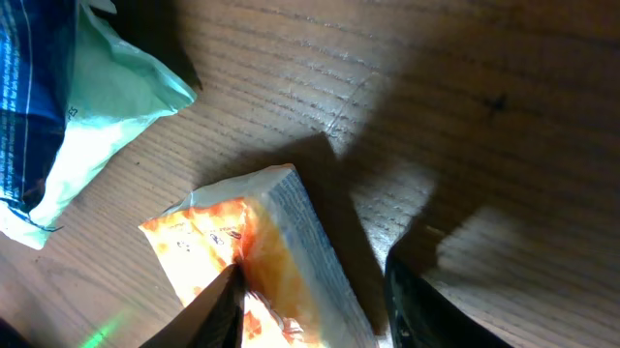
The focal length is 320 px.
Query: How long would a straight line from point (333, 231) to point (370, 298) be?
a) 1.1 inches b) 2.2 inches
Result: a
Query: Camera-to-point (390, 277) range?
a) 3.3 inches b) 4.7 inches
Result: a
Query: Give me the direct distance from point (435, 314) to point (183, 321).
a) 0.7 inches b) 0.4 inches c) 2.0 inches d) 1.2 inches
Result: c
